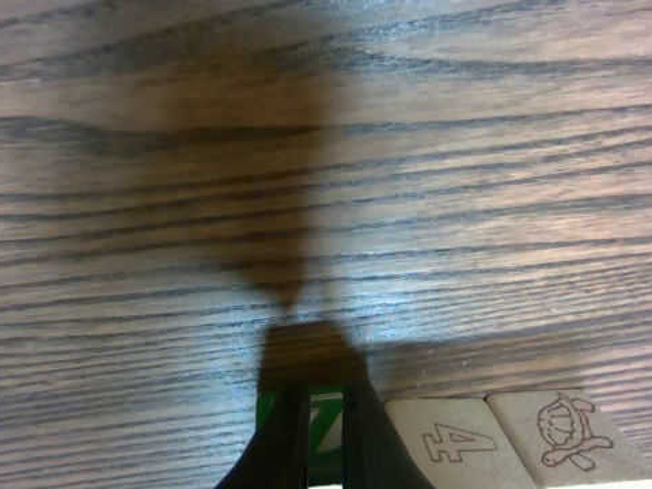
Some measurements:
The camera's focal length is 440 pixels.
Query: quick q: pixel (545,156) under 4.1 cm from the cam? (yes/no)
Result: No
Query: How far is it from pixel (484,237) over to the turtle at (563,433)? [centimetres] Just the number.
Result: 5.6
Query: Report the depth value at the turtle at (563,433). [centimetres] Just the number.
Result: 11.2
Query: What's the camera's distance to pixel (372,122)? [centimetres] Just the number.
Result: 9.2
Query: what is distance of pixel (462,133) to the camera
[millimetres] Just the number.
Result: 95
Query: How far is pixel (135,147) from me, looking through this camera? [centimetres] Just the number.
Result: 8.9
